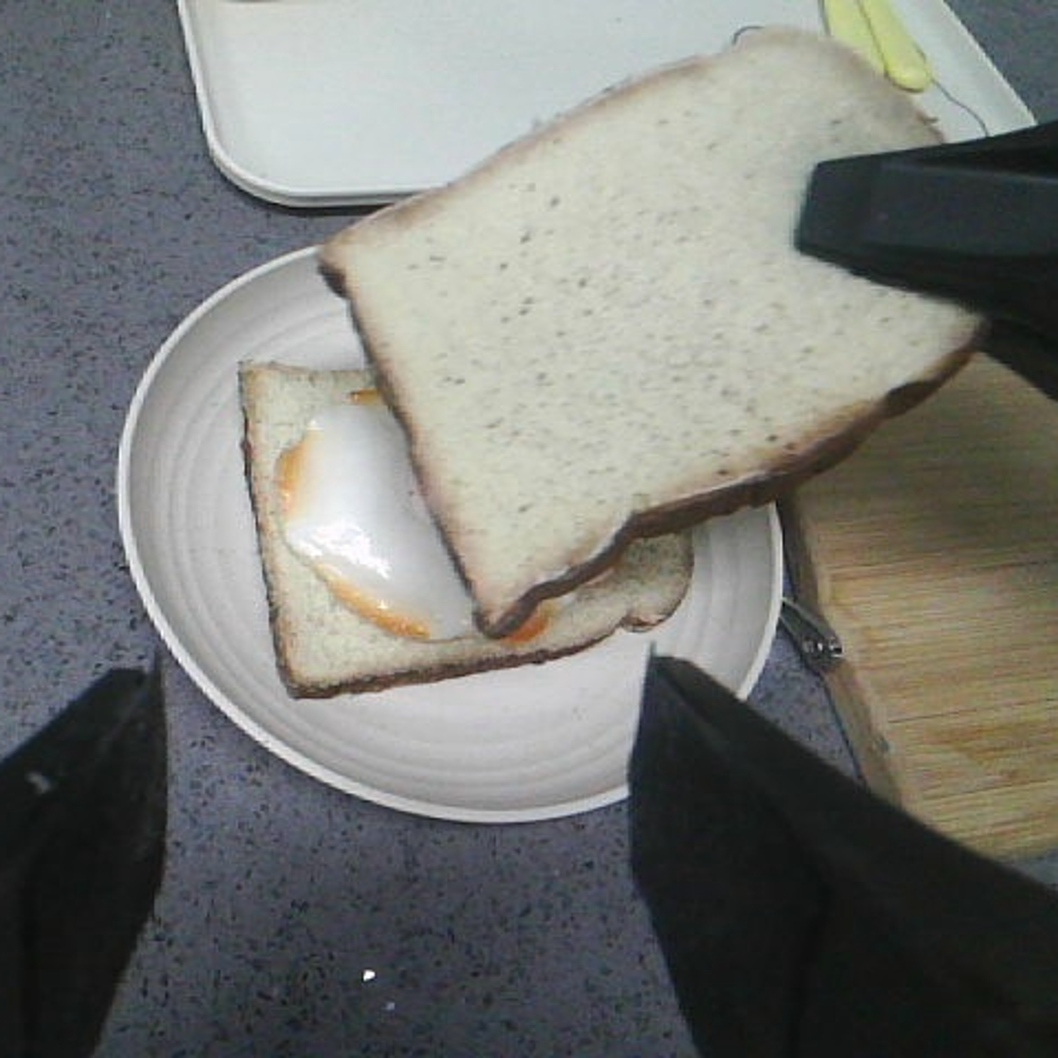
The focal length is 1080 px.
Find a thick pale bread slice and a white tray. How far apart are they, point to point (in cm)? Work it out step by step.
Thick pale bread slice: at (611, 358), depth ≈ 24.4 cm
White tray: at (333, 100), depth ≈ 44.2 cm
Difference in the image plane ≈ 14.7 cm
Depth difference = 44.2 - 24.4 = 19.8 cm
Total distance = sqrt(difference in the image plane^2 + depth difference^2) = sqrt(14.7^2 + 19.8^2) = 24.7 cm
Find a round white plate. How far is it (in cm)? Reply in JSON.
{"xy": [514, 743], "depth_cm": 30.3}
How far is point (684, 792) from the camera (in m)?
0.100
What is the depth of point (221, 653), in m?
0.295
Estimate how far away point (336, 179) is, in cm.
41.7
